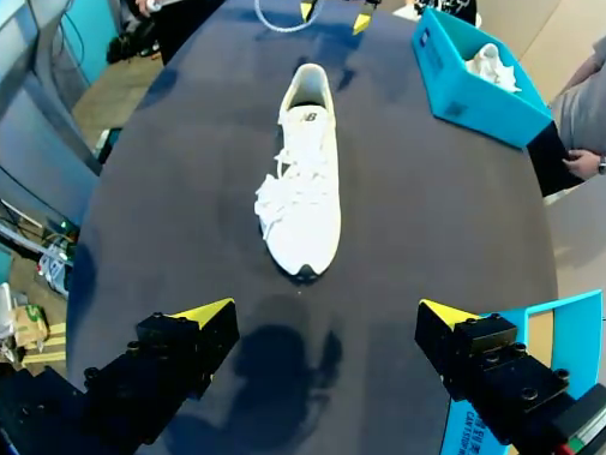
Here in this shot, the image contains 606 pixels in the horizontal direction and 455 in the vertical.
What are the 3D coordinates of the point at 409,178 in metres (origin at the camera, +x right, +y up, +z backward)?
(0.180, 0.083, -0.395)

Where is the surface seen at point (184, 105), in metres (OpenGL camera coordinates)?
(-0.241, 0.235, -0.418)

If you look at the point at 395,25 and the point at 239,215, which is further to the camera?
the point at 395,25

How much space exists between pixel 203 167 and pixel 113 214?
0.182m

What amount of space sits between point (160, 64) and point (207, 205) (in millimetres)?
2060

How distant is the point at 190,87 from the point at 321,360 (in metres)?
0.553

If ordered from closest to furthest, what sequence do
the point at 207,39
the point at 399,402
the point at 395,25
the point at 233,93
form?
the point at 399,402
the point at 233,93
the point at 207,39
the point at 395,25

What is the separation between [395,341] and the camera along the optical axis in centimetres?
30.8

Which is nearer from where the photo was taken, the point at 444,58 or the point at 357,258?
the point at 357,258

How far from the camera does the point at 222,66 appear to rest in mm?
462

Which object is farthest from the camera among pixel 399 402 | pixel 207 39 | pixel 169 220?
pixel 207 39

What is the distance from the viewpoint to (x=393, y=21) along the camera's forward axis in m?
0.617

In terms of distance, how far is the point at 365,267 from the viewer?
34.1 cm

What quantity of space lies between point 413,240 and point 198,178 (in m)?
0.347

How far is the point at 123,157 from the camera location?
0.373m

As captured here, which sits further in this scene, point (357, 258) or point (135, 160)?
point (135, 160)

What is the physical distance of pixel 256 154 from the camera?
38.9 centimetres

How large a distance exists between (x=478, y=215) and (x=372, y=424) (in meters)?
0.394

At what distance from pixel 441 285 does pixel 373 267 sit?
115 millimetres

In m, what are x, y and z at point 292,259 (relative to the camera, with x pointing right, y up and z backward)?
(-0.013, -0.039, -0.307)

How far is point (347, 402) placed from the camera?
0.278 m

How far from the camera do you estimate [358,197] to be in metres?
0.376

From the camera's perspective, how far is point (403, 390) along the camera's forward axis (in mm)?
284
